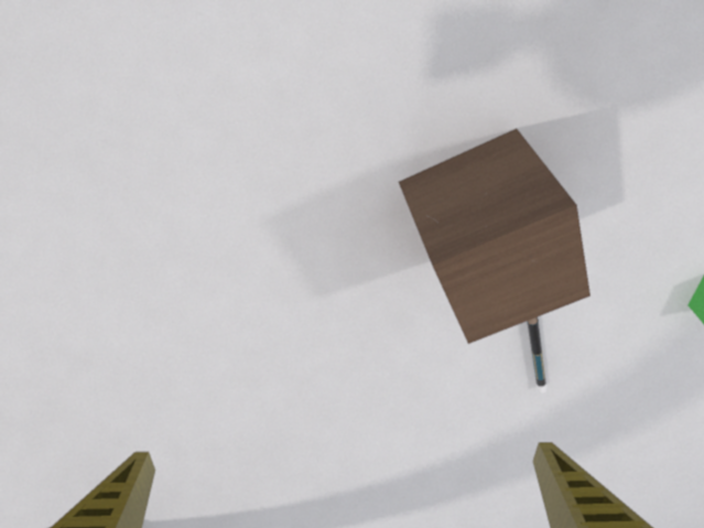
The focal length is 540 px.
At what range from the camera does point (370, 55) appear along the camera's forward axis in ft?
0.721

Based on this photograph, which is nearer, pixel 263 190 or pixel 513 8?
pixel 513 8

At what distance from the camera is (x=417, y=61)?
8.84 inches

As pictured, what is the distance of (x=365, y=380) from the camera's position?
0.375 metres

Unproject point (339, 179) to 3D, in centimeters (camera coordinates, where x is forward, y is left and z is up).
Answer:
(25.8, 0.6, 4.1)

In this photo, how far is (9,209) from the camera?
239 mm

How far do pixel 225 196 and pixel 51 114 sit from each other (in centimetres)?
7.7

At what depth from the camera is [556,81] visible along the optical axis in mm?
242

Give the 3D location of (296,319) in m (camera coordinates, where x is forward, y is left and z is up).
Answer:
(0.320, 0.033, -0.033)

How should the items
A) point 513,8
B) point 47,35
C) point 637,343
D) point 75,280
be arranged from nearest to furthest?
point 47,35 < point 513,8 < point 75,280 < point 637,343

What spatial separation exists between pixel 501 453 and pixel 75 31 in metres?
0.456

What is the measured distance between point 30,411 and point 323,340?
0.188 metres

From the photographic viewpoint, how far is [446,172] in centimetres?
25.5

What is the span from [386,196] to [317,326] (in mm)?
100

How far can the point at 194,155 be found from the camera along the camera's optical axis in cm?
23.7

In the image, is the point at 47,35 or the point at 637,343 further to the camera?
the point at 637,343

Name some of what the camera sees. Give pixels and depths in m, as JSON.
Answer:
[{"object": "pen", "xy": [537, 354], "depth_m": 0.376}, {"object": "block", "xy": [499, 235], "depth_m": 0.217}]

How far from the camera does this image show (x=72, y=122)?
0.218 meters
